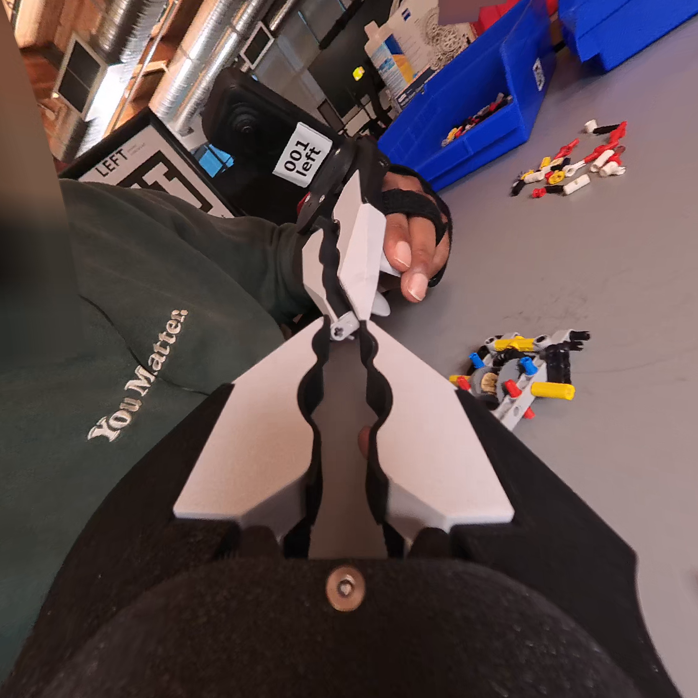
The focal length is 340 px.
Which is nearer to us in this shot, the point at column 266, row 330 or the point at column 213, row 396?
point at column 213, row 396
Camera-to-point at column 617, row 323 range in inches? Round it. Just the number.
7
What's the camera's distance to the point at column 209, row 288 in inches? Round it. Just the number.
14
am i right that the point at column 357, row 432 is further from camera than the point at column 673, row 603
Yep
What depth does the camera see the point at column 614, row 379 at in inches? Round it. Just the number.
6
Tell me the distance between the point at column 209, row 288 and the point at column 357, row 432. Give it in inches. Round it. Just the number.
9
